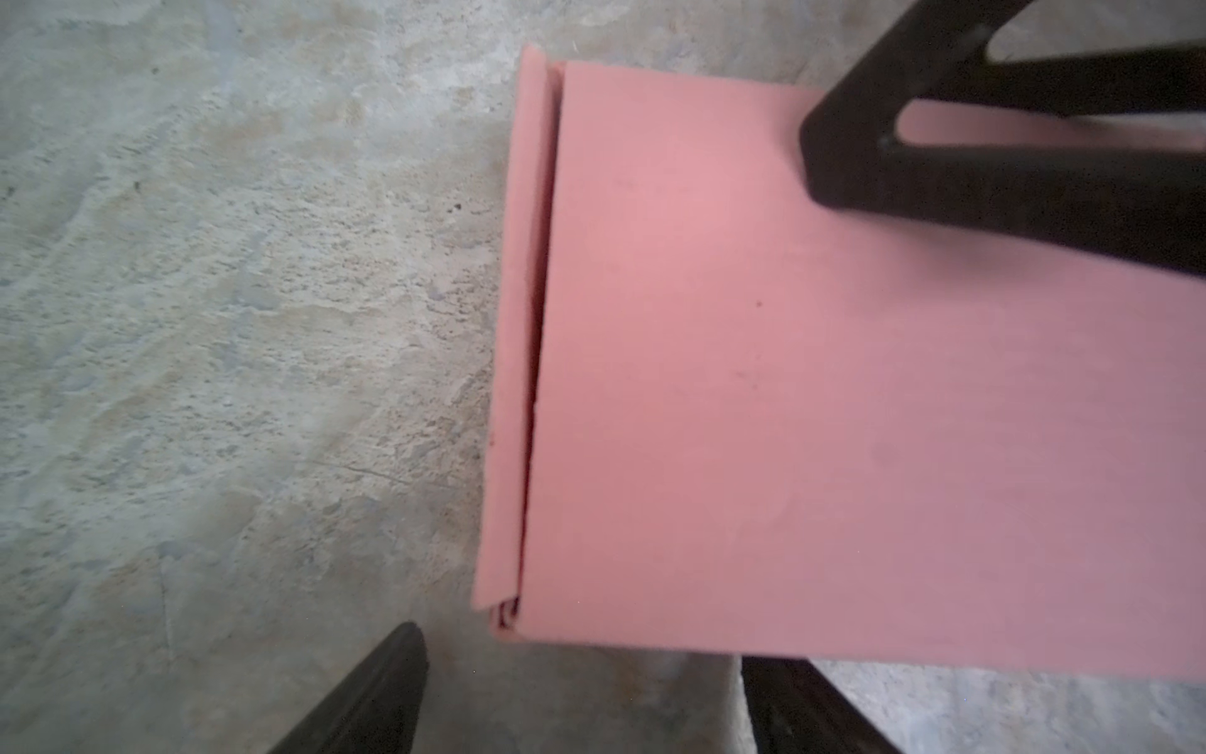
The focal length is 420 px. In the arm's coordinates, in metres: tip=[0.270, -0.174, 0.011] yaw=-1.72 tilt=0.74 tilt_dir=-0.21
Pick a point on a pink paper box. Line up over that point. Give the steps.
Pink paper box: at (848, 435)
Spot straight below the gripper: (577, 637)
Gap right in the picture ≈ 0.047 m
Gap up in the picture ≈ 0.038 m
Picture right, in the arm's axes = (cos(yaw), sin(yaw)) = (cos(-1.72), sin(-1.72)) = (-0.149, -0.989)
Picture up, in the arm's axes = (-sin(yaw), cos(yaw)) = (0.989, -0.149)
Move = gap right × picture right + gap up × picture up = 0.047 × (-0.149, -0.989) + 0.038 × (0.989, -0.149) = (0.031, -0.052) m
Target = tip + move = (0.270, -0.174) + (0.031, -0.052) = (0.301, -0.226) m
Distance to move = √(0.031² + (-0.052)²) = 0.061 m
Lined up already (within 0.02 m)? 0.061 ≥ 0.02, so no
